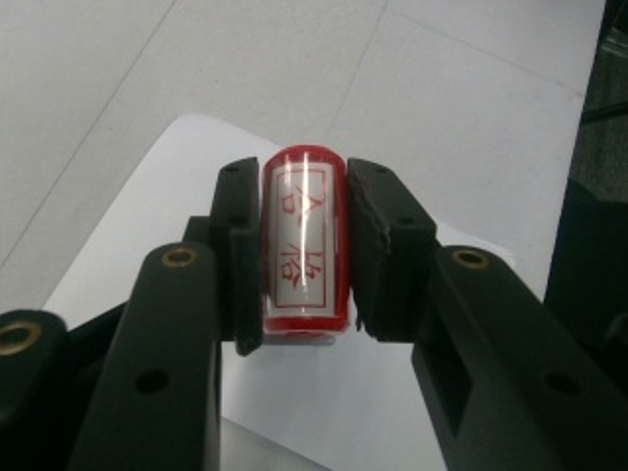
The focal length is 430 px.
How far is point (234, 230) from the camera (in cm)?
8.5
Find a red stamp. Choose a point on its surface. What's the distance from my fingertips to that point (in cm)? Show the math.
Where the fingertips would meet: at (291, 217), depth ≈ 10.8 cm
Red stamp: at (305, 236), depth ≈ 10.2 cm
Forward = object depth - fingertip depth = 10.2 - 10.8 = -0.6 cm
Right of the fingertips ≈ 0.3 cm
Down from the fingertips ≈ 0.5 cm
Total distance = sqrt(forward^2 + right^2 + down^2) = sqrt((-0.6)^2 + 0.3^2 + 0.5^2) = 0.8 cm
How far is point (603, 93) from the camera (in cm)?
99.3
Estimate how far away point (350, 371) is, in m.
0.156
